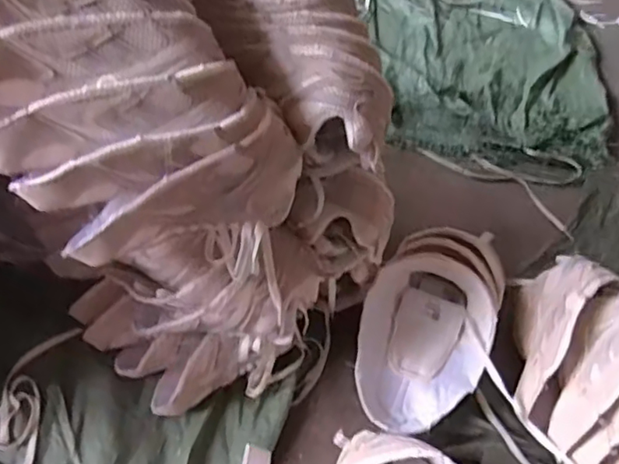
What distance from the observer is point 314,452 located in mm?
729

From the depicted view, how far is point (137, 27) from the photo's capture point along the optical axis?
1.515 ft

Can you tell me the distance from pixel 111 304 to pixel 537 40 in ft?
3.384

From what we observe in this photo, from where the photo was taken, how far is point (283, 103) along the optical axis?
1.911 ft

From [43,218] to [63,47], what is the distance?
0.395 m

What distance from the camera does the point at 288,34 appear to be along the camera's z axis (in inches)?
22.09

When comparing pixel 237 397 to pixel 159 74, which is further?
pixel 237 397

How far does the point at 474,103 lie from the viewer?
1.099 metres

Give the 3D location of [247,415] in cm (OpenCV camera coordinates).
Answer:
(-8.0, 23.7, 75.3)

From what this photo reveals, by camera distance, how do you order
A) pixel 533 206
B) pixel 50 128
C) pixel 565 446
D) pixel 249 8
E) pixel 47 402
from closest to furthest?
pixel 50 128
pixel 249 8
pixel 565 446
pixel 47 402
pixel 533 206

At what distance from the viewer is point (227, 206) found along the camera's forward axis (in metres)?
0.529

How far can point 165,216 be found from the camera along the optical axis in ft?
1.665

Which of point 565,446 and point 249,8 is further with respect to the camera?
point 565,446

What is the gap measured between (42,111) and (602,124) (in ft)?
3.239

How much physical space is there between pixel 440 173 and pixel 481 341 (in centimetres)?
40.8

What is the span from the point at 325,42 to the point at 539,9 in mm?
966

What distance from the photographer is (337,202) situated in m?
0.640

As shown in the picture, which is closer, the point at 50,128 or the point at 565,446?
the point at 50,128

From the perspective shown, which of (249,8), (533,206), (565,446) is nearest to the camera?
(249,8)

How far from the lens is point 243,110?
0.497m

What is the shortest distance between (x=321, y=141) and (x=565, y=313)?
0.372 meters

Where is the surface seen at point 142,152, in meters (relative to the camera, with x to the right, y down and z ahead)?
(-0.134, -0.064, 0.466)

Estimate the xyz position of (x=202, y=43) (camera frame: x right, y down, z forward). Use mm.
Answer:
(-92, -161, 500)
